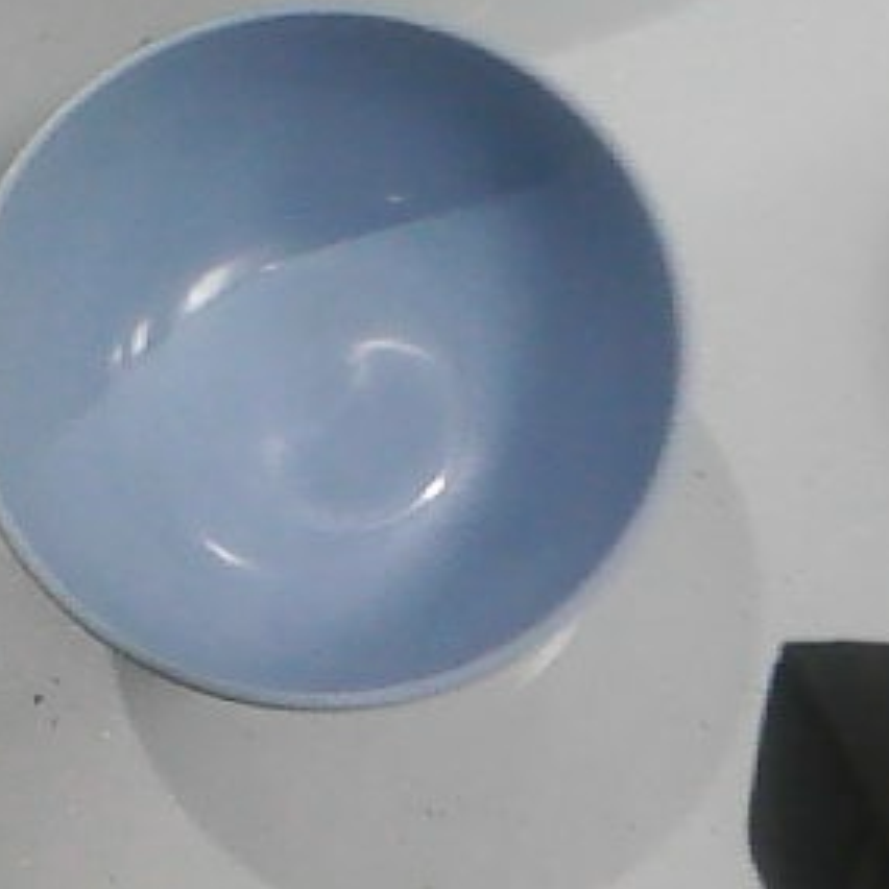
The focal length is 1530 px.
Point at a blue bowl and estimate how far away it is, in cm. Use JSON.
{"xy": [317, 349], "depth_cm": 33.5}
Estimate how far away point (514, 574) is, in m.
0.29
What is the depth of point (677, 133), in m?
0.35
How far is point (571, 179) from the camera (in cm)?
30.3
